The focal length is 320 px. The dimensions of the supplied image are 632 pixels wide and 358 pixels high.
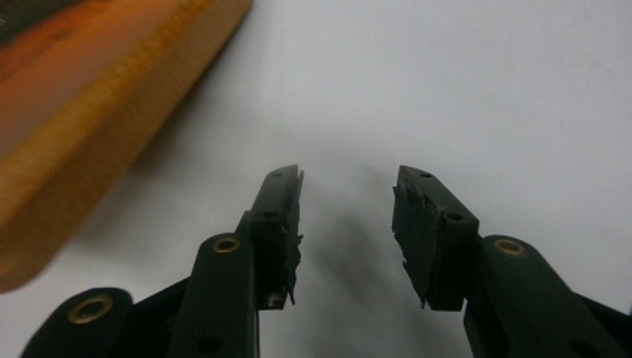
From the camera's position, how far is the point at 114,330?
0.169 feet

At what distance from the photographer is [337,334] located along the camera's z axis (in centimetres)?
10.9

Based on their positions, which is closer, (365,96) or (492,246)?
(492,246)

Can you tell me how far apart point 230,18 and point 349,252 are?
0.121 m

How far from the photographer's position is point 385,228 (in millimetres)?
124

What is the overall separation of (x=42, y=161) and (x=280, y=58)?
113mm

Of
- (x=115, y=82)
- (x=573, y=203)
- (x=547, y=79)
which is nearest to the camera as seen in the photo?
(x=115, y=82)

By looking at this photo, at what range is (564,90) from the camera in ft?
0.492

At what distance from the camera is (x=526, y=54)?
160mm

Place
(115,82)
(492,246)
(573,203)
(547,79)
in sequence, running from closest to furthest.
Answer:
(492,246) → (115,82) → (573,203) → (547,79)

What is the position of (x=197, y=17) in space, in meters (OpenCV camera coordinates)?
(-0.045, -0.063, 0.124)

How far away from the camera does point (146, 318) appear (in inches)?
2.41

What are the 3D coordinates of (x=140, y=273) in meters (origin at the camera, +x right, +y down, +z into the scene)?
(-0.064, 0.035, 0.119)

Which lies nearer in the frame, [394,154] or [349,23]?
[394,154]

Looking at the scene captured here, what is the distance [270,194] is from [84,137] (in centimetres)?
4.9

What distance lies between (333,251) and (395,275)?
2.4 cm

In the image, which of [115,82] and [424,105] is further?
[424,105]

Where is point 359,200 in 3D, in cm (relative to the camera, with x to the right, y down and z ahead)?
(1.8, 0.8, 12.9)

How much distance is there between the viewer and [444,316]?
0.112 m

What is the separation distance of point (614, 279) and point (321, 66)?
144 mm

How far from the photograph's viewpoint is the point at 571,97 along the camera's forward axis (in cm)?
14.8

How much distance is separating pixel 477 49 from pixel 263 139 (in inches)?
4.57

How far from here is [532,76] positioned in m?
0.153
